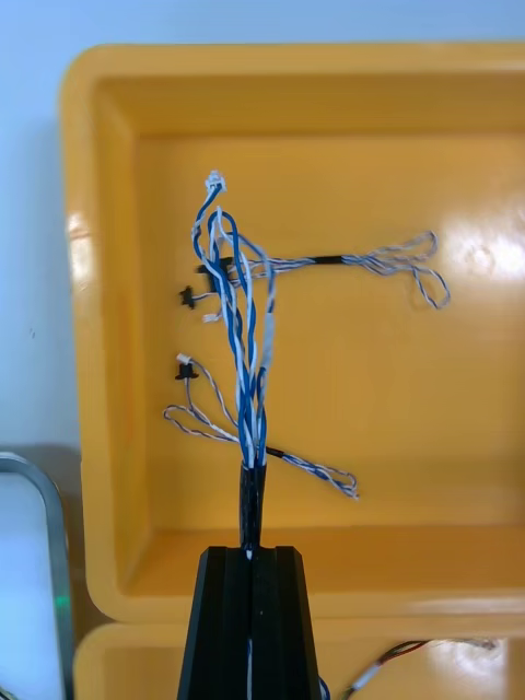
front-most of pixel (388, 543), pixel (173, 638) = pixel (173, 638)
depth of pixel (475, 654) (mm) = 313
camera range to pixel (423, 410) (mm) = 294
